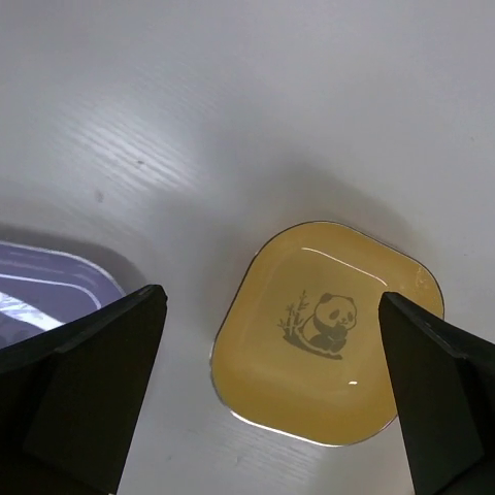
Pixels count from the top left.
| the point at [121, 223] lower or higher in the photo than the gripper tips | higher |
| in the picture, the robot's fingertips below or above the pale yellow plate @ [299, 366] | above |
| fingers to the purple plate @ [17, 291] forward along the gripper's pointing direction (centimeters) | 5.7 |
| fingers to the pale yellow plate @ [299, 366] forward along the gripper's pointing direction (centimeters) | 4.2 |
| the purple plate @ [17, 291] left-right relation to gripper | left |
